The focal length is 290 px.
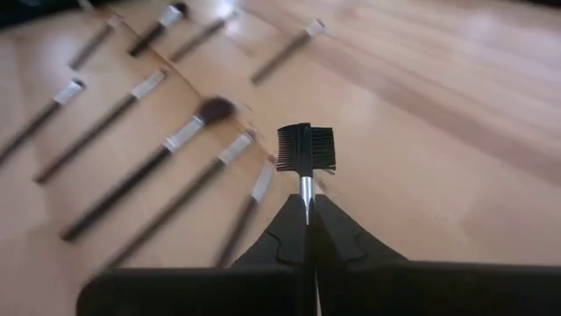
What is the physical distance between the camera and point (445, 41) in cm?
29.3

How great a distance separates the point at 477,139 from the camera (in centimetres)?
20.0

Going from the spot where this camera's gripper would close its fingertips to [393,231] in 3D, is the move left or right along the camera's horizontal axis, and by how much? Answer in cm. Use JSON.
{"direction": "right", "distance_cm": 5.4}

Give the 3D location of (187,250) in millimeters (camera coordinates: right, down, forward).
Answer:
(-51, 52, 160)

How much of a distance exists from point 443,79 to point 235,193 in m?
0.207

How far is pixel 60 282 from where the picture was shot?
0.503ft

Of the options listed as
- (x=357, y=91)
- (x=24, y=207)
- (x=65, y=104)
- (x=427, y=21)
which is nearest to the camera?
(x=24, y=207)

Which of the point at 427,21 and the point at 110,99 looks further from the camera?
the point at 427,21

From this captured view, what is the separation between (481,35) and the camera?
296mm

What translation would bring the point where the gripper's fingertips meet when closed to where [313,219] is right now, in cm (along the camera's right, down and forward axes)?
(0.0, 0.0, -2.3)

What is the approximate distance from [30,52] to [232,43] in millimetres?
257

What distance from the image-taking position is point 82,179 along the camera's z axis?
202mm

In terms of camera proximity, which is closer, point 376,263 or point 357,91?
point 376,263

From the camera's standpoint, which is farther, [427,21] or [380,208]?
[427,21]

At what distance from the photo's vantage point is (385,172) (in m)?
0.187

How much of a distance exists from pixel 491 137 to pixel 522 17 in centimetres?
22.1

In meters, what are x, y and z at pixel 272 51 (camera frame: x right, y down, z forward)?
(-0.006, -0.115, 0.305)

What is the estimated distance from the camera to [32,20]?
1.374 ft

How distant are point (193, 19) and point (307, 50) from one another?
0.581 ft

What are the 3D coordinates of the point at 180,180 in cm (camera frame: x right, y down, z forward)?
(-6.7, 1.5, 19.5)

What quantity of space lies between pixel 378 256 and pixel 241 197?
0.419 ft

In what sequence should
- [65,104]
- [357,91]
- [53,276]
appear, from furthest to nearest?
[65,104] > [357,91] > [53,276]

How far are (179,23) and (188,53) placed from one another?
89mm

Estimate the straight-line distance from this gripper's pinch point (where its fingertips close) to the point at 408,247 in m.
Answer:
0.079

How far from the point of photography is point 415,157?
193 millimetres

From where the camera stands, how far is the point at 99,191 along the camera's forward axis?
19.3 cm

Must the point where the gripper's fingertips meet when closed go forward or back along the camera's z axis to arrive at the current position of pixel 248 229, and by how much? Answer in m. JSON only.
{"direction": "forward", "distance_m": 0.057}
